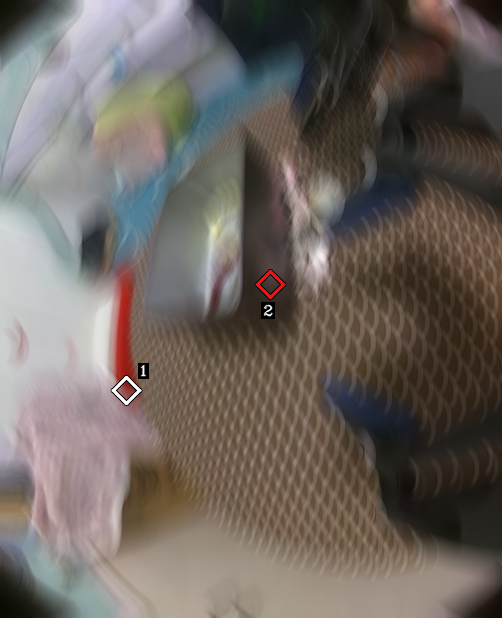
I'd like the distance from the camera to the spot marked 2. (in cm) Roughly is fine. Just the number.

15

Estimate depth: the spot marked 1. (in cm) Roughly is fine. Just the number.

101

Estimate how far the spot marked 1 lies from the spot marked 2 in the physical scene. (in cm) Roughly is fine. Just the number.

117

